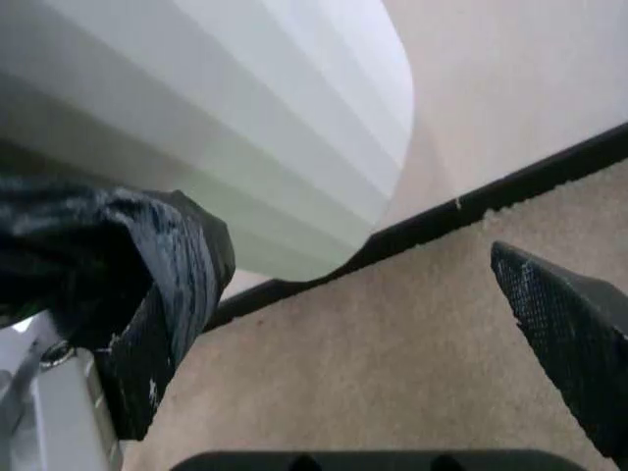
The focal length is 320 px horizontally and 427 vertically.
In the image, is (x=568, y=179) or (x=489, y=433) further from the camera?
(x=568, y=179)

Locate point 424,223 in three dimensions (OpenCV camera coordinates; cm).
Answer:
(21.2, -2.0, 58.9)

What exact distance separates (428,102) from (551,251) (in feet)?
0.851

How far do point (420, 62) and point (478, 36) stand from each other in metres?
0.076

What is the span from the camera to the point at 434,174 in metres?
0.535

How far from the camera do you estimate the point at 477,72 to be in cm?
44.4

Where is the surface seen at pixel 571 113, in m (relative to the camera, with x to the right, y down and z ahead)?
(0.392, -0.140, 0.470)

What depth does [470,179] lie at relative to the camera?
539mm

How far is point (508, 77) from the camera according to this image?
44.5 centimetres

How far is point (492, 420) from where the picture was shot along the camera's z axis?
0.409 m

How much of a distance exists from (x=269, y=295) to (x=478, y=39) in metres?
0.520

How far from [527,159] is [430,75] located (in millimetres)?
210

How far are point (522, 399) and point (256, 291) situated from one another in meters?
0.500

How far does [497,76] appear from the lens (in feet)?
1.458

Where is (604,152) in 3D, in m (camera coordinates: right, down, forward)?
(0.468, -0.101, 0.497)

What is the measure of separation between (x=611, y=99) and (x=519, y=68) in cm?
15.0

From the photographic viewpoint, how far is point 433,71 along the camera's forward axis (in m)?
0.445

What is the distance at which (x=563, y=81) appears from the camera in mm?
446

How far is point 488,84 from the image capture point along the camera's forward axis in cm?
45.2

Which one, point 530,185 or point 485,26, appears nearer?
point 485,26
